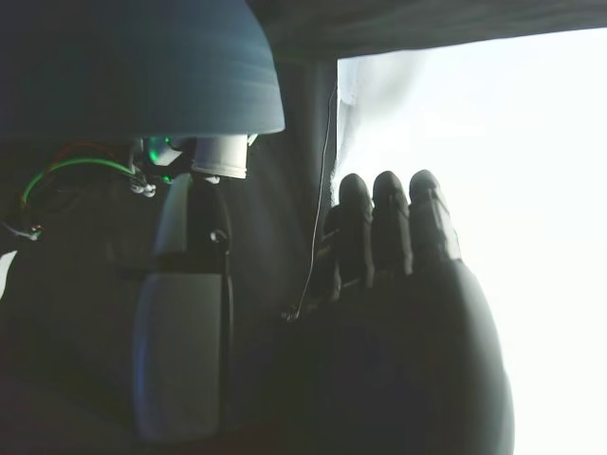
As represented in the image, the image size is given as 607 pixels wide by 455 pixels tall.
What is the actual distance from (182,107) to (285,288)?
46.4 cm

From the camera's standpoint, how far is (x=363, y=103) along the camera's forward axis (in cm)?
40.9

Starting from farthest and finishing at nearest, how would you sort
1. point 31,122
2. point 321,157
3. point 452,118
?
1. point 321,157
2. point 452,118
3. point 31,122

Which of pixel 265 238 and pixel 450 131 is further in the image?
pixel 265 238

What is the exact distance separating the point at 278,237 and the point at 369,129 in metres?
0.241

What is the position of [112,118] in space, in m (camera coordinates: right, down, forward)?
(-0.062, -0.033, 0.085)

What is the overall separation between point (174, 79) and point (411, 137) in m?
0.336

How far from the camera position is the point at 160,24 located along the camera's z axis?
0.284ft

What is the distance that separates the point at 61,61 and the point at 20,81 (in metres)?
0.012

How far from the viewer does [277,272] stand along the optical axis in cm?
53.3

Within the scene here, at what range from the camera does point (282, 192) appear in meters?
0.518

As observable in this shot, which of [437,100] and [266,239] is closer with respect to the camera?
[437,100]

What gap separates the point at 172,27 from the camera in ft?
0.289

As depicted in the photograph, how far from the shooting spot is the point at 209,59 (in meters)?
0.097

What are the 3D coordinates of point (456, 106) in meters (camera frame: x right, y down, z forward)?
(0.150, -0.142, 0.333)

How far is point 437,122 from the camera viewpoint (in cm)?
35.2

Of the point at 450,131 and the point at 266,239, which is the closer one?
the point at 450,131

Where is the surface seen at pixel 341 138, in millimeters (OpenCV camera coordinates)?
(27, -140, 452)

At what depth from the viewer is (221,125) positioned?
0.102m

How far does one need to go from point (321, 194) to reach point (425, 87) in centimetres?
22.5

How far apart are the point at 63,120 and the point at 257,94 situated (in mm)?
63

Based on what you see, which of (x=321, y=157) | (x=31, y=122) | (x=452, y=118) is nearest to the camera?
(x=31, y=122)

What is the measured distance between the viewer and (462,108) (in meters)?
0.330
